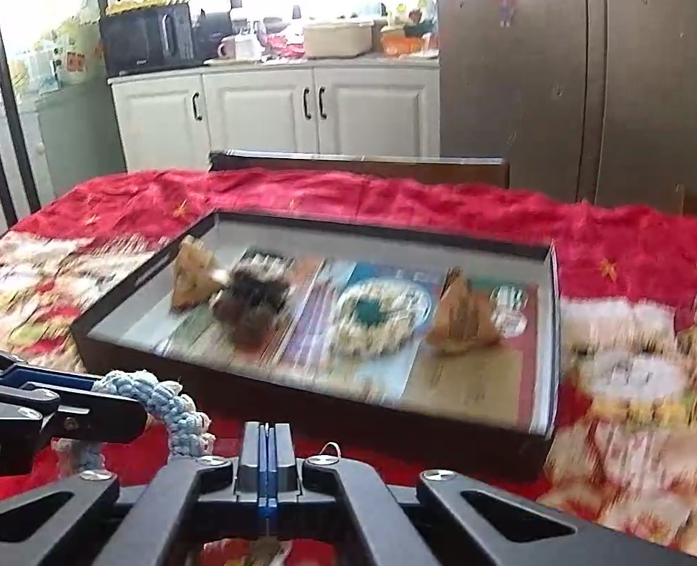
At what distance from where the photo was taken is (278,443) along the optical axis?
0.107m

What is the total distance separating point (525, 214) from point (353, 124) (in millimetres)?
1349

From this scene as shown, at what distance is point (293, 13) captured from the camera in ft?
6.550

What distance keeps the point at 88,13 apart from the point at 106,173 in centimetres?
75.4

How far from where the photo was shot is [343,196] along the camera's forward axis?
1.992 feet

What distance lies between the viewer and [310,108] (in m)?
1.818

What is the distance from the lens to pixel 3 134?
163.9cm

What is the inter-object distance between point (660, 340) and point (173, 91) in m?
1.960

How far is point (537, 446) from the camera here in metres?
0.249

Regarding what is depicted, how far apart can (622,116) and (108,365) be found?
4.398ft

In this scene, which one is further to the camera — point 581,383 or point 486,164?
point 486,164

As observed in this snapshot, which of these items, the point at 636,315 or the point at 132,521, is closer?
the point at 132,521

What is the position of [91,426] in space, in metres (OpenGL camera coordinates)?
(-0.086, -0.049, -0.161)

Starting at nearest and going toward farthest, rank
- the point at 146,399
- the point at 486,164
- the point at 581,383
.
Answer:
the point at 146,399 < the point at 581,383 < the point at 486,164

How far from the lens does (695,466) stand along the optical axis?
0.258m

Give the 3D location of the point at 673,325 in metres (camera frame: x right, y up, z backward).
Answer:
(0.266, -0.031, -0.375)

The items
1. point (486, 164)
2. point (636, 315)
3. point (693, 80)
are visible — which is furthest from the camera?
point (693, 80)

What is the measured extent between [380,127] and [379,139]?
44 millimetres

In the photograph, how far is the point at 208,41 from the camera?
1907 mm

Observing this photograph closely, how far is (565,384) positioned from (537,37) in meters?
1.151

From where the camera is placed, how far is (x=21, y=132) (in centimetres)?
164.1

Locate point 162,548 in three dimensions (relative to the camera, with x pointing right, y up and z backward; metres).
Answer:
(-0.023, -0.035, -0.060)

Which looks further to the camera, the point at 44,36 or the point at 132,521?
the point at 44,36
